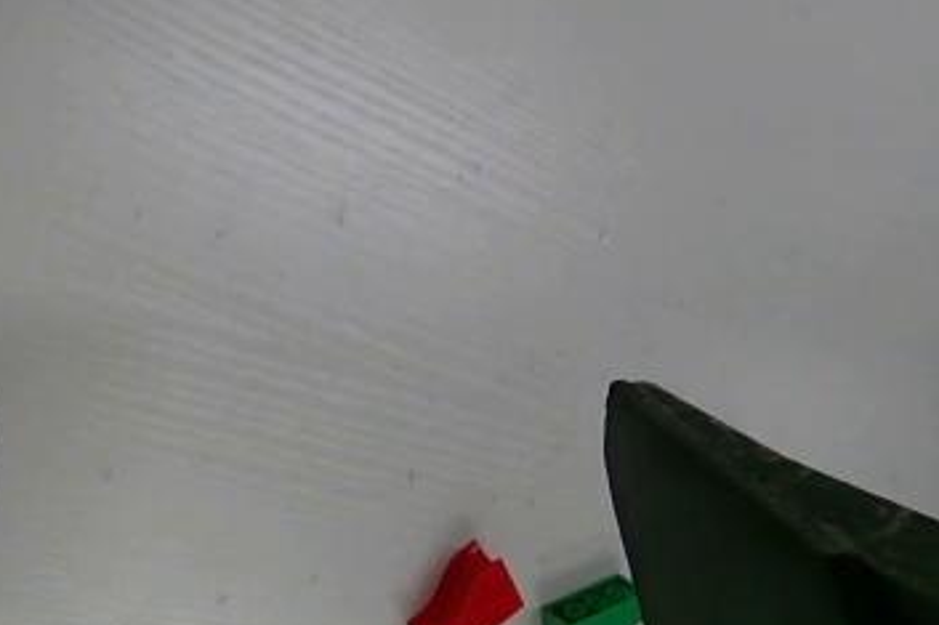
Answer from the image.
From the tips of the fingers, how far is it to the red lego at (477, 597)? Something like 0.179 m.
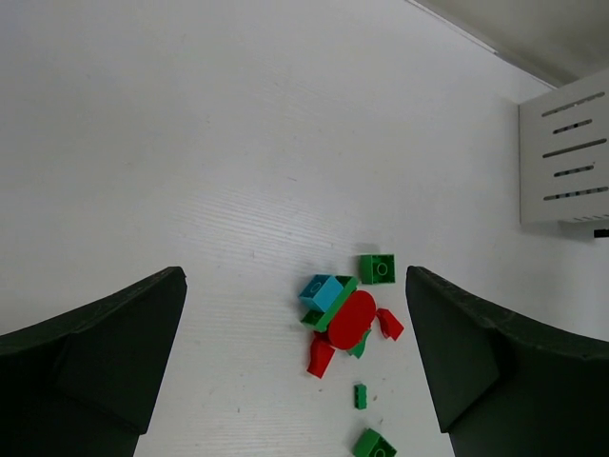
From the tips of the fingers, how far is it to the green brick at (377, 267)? Something like 0.260 m.
